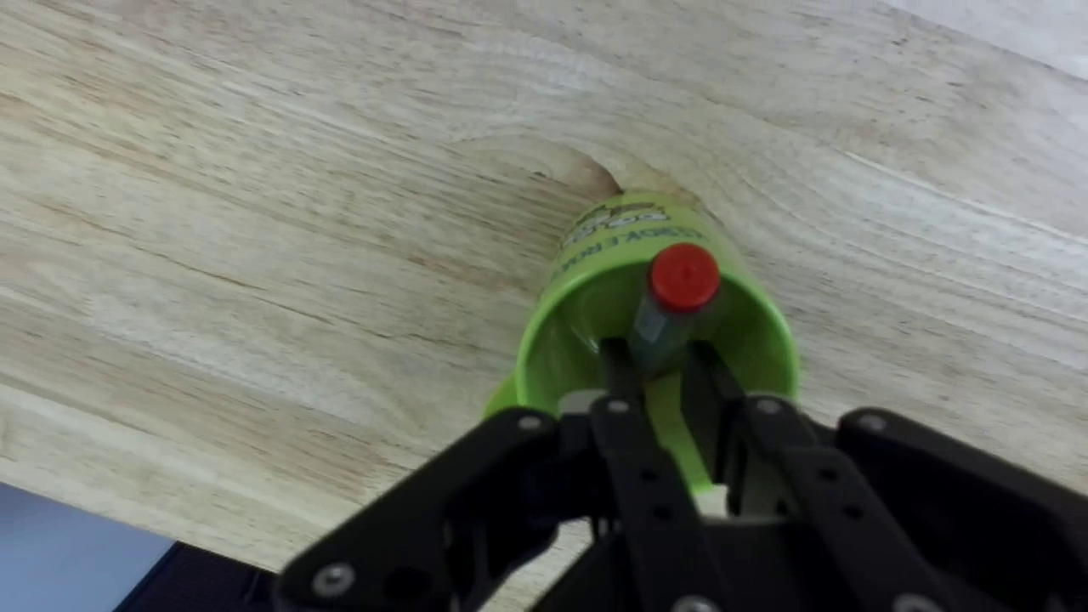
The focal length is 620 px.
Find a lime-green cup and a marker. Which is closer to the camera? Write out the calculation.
Lime-green cup: pixel (640, 222), depth ≈ 20.7 cm
Marker: pixel (682, 277), depth ≈ 15.4 cm
Depths: 15.4 < 20.7
Closer to the camera: marker
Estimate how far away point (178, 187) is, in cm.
28.3
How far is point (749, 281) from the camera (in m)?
0.176
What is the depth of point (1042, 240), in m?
0.254
